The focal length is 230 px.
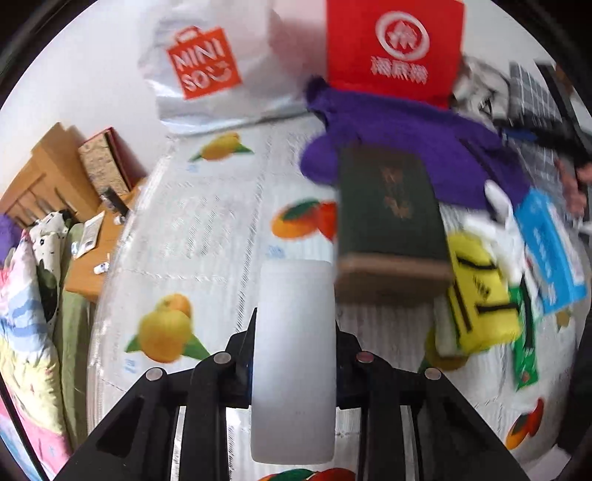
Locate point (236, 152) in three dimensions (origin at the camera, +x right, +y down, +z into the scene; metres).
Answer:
(-0.073, -0.137, 0.269)

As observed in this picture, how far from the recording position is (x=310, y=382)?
0.07 metres

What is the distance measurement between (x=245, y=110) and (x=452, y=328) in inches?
13.56

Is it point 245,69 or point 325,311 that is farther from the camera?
point 245,69

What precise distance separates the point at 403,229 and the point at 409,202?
0.03 metres

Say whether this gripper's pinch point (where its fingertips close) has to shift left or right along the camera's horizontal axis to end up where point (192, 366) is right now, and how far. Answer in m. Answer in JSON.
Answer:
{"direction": "left", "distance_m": 0.079}

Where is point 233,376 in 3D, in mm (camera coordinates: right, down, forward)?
(-22, 45, 76)

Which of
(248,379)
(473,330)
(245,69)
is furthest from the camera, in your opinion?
(245,69)

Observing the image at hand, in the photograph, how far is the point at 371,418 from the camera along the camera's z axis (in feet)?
0.17

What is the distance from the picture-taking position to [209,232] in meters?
0.21

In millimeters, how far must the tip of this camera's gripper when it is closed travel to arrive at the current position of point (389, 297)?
72

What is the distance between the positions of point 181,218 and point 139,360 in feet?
0.50

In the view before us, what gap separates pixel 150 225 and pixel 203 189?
0.07m

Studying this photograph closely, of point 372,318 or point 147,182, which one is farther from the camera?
point 147,182

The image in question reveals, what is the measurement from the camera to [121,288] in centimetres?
18.7

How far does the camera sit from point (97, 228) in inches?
18.46

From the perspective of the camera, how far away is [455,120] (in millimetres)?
278

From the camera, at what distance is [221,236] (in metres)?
0.21

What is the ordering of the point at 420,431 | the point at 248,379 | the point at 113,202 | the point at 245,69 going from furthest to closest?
the point at 113,202 > the point at 245,69 > the point at 248,379 > the point at 420,431

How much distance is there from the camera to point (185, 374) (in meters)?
0.07

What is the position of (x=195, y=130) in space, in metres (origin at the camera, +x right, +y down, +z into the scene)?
(-0.153, -0.201, 0.298)

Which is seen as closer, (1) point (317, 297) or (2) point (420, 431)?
(2) point (420, 431)

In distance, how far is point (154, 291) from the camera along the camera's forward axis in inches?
7.30

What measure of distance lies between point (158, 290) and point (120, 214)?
1.454 ft

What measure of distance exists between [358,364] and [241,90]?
0.31 metres

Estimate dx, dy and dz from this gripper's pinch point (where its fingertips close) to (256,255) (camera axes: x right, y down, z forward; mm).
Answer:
(-31, -37, 67)

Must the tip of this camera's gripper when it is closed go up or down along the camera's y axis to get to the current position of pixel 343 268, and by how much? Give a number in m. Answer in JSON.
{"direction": "up", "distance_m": 0.029}
